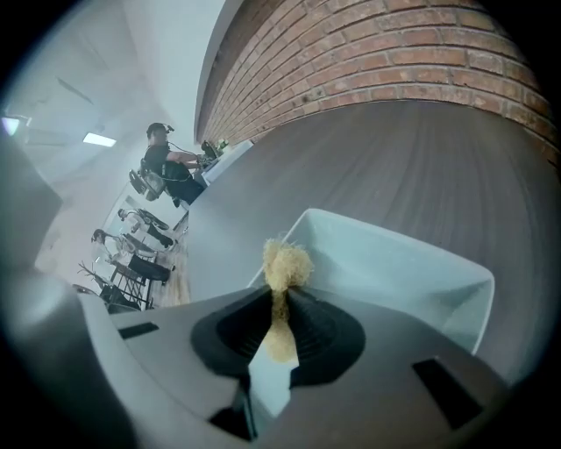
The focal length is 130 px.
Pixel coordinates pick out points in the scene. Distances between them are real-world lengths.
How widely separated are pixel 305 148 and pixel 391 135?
207mm

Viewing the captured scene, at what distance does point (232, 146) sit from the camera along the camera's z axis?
60.50 inches

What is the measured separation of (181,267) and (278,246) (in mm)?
2592

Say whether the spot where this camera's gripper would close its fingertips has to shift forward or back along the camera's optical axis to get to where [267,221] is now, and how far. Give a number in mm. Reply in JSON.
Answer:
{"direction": "forward", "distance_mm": 115}

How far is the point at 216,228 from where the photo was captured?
311 millimetres

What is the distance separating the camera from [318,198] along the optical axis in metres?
0.191

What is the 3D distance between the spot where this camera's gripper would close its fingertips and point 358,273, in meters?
0.080

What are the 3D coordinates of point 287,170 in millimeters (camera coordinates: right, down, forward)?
(20, -120, 297)

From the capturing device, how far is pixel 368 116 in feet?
0.902

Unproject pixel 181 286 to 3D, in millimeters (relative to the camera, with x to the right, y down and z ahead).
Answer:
(-1449, 960, 1590)

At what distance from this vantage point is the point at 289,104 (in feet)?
1.981

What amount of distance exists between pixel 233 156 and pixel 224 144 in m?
0.299

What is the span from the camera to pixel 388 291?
0.084 metres

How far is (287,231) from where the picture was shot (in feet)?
0.605

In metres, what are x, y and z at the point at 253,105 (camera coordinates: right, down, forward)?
(-0.189, -0.851, 0.779)

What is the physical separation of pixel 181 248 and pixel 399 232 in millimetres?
3252

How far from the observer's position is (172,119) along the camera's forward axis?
1.973 m

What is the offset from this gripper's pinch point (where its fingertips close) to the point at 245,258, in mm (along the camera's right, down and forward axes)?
(-45, 3, 89)

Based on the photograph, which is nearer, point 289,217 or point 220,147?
point 289,217

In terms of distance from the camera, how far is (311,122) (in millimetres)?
469

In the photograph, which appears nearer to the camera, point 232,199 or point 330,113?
point 232,199

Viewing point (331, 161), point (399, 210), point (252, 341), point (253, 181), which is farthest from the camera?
point (253, 181)

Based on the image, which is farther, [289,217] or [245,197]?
[245,197]

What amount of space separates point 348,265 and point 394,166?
0.161 metres

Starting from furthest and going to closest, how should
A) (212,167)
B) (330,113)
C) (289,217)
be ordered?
1. (212,167)
2. (330,113)
3. (289,217)

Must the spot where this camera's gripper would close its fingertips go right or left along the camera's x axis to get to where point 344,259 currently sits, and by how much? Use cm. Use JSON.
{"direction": "right", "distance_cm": 7.1}

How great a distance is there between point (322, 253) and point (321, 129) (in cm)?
41.4
